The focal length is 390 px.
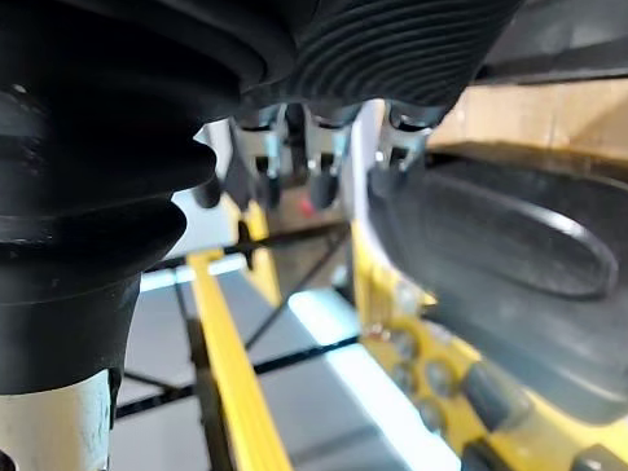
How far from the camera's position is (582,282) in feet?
0.737

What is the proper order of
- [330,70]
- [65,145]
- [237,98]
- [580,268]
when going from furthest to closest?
[580,268] → [330,70] → [237,98] → [65,145]

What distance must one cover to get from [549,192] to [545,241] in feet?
0.090

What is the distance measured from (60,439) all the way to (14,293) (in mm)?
34

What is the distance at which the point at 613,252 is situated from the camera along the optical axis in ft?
0.689

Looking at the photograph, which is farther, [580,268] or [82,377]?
[580,268]

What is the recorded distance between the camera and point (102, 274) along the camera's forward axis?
0.171 feet

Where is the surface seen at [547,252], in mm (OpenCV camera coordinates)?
(129, 10, 236)

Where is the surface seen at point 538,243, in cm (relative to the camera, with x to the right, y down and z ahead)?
(12.6, 0.5, 24.0)

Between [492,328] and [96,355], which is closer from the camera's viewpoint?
[96,355]

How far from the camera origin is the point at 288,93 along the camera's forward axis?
9.6 cm

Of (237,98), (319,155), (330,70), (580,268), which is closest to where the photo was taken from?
(237,98)

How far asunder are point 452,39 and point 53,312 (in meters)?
0.085

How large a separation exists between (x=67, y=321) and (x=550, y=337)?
0.262 meters

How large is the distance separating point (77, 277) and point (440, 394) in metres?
0.930

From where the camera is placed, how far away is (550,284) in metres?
0.238

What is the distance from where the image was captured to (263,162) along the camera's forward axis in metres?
0.162

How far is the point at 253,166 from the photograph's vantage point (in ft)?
0.539

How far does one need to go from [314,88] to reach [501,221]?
0.661ft

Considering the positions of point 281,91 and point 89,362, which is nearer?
point 89,362

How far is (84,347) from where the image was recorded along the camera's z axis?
0.057m

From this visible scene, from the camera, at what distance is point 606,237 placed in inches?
8.29

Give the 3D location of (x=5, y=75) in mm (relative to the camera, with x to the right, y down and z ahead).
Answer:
(-32, -17, 38)
